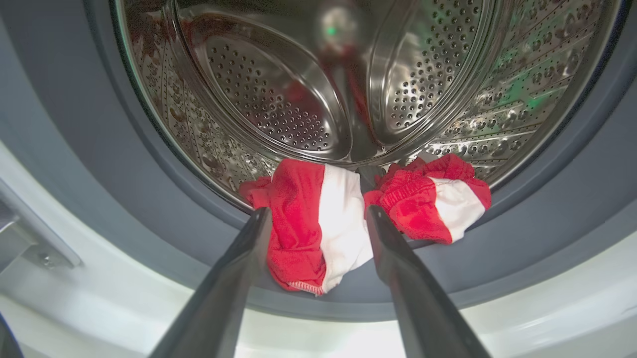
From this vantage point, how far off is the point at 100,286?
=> It's roughly 0.169 m from the lens.
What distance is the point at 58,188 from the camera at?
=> The camera is 0.125 m from the point at 58,188.
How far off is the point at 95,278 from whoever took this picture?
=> Around 0.163 m.
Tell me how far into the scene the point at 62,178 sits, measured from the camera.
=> It's roughly 0.128 m from the lens.
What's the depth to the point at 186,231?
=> Somewhere near 0.192 m.
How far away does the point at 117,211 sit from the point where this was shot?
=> About 0.156 m.
